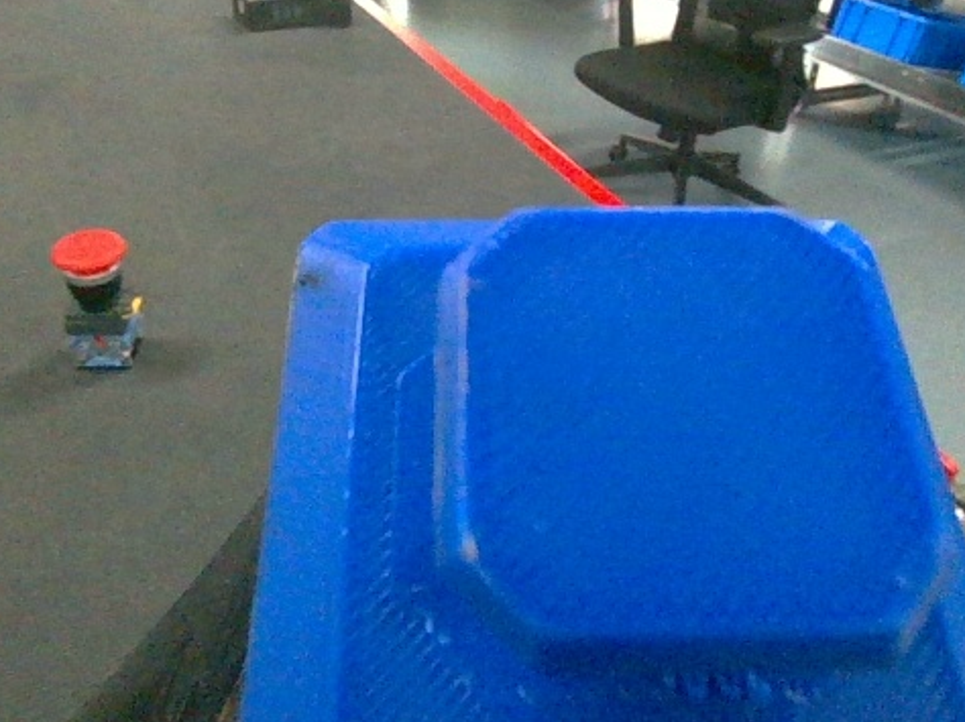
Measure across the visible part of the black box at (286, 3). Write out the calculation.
Real span: about 15.4 cm
Opposite edges: (233, 6), (351, 0)
Span in pixels = sqrt((351 - 233)^2 + (6 - 0)^2) = 118 px
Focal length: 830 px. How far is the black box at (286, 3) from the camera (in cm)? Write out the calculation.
Depth = focal length * real span / span in pixels = 830 * 15.4 / 118 = 108.3 cm
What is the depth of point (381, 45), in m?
1.06
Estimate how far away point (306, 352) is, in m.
0.07
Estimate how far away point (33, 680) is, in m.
0.33
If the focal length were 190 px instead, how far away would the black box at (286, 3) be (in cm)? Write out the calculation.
Depth = focal length * real span / span in pixels = 190 * 15.4 / 118 = 24.8 cm
